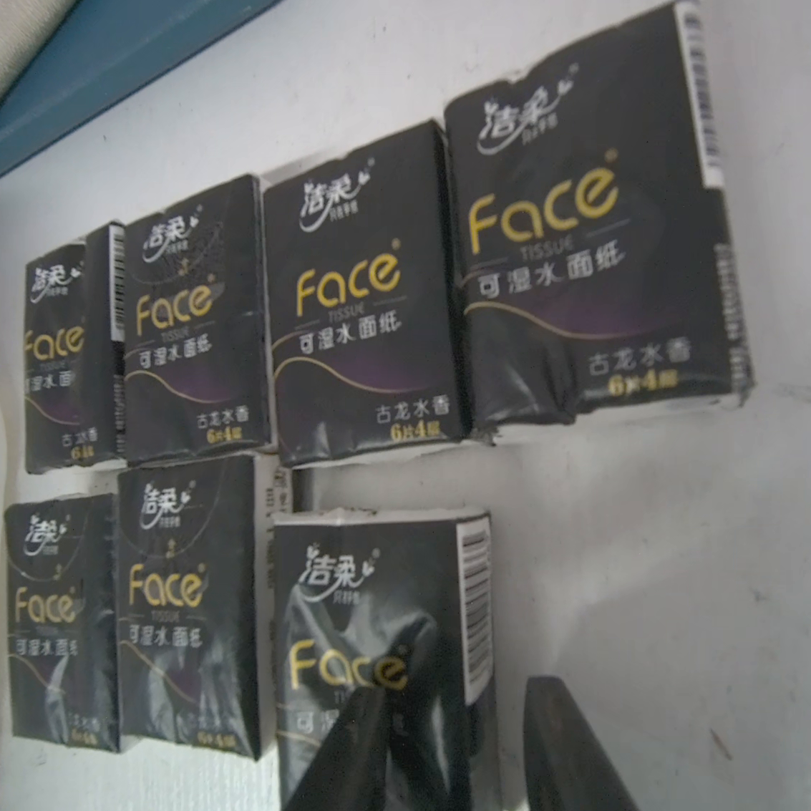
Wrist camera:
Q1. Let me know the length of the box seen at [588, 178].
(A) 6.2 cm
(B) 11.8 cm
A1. A

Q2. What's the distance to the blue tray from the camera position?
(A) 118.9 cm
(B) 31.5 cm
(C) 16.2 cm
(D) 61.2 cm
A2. C

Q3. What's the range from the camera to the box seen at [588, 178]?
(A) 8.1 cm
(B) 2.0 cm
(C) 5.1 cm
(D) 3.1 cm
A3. A

